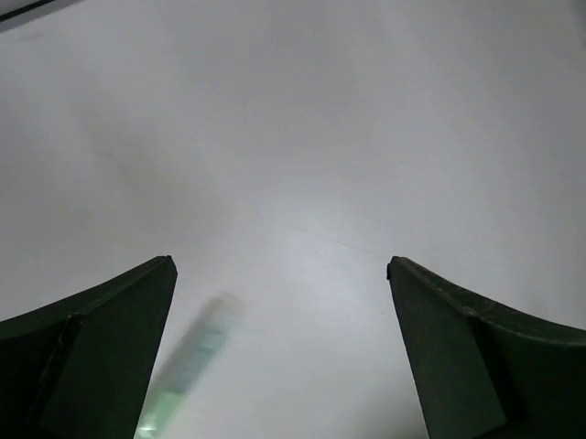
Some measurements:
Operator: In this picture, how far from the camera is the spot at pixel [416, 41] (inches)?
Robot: It's roughly 13.1 inches from the lens.
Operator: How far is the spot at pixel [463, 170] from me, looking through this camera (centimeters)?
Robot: It's 35.8 centimeters away.
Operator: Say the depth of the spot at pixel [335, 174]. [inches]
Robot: It's roughly 12.4 inches from the lens.
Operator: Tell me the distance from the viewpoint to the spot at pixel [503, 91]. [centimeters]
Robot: The spot at pixel [503, 91] sits about 36.8 centimeters away.
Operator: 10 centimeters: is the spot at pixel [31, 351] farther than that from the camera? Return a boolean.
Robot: false
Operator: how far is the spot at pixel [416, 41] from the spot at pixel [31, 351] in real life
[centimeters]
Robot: I get 36.8 centimeters.
